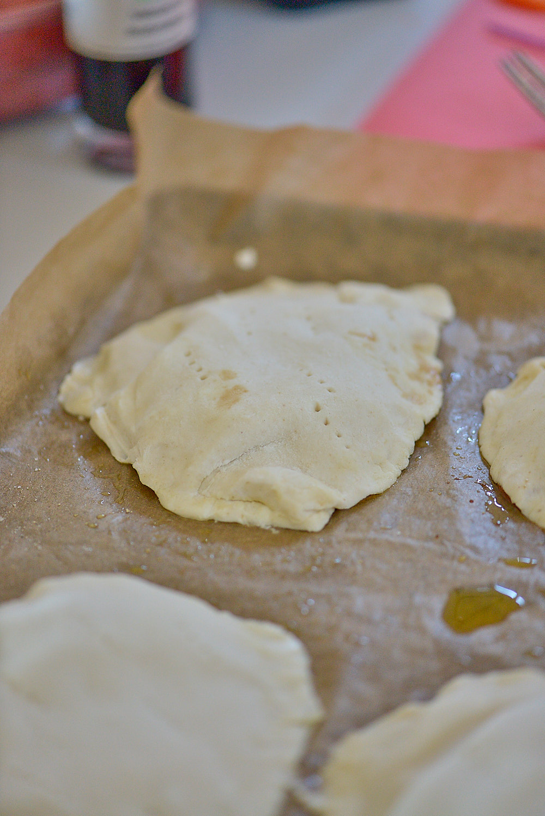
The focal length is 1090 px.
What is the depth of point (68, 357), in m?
0.480
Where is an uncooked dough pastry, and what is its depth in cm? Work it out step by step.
Location: (268, 399)
Edges: (66, 409), (438, 370)
Apparent span = sqrt((438 - 66)^2 + (409 - 370)^2) = 374 px
Physical span: about 15.3 cm
Distance from the camera = focal length * physical span / apparent span = 1090 * 15.3 / 374 = 44.6 cm
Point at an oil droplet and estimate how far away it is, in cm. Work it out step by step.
Location: (479, 607)
Edges: (443, 615), (523, 598)
Apparent span = sqrt((523 - 443)^2 + (615 - 598)^2) = 82 px
Physical span: about 2.9 cm
Distance from the camera = focal length * physical span / apparent span = 1090 * 2.9 / 82 = 38.5 cm
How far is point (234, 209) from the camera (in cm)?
54.1
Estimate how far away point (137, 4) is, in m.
0.483
